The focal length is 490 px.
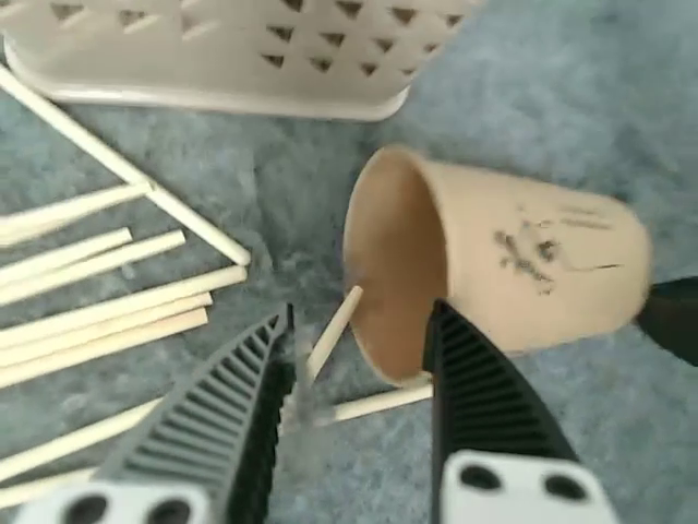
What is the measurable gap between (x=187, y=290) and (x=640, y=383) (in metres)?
0.19

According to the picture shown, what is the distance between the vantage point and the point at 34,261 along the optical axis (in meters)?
0.15

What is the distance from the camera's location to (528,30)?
21.2cm

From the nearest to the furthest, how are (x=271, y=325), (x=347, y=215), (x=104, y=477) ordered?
(x=104, y=477)
(x=271, y=325)
(x=347, y=215)

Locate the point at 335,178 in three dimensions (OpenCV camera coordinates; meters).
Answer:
(-0.001, -0.029, 0.178)

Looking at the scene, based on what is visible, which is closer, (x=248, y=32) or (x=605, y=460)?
(x=248, y=32)

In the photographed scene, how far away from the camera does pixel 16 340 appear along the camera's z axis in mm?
148

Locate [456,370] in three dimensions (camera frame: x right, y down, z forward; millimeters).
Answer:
(25, 24, 106)

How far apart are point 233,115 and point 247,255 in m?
0.05

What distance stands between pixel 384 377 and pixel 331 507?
0.05m

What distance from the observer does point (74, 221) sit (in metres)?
0.15

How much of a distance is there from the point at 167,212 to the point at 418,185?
85 millimetres

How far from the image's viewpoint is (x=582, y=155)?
0.22 meters

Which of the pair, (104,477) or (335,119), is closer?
(104,477)

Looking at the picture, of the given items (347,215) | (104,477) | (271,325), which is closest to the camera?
(104,477)

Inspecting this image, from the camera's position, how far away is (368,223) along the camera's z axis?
0.18m

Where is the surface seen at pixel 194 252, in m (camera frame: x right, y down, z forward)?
(-0.046, -0.002, 0.159)

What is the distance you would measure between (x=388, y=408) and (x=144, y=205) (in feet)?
0.36

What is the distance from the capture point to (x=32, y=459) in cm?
14.8

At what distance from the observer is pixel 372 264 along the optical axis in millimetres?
177

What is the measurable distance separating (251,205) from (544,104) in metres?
0.14

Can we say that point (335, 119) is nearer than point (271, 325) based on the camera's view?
No

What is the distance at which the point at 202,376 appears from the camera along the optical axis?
10.3 centimetres
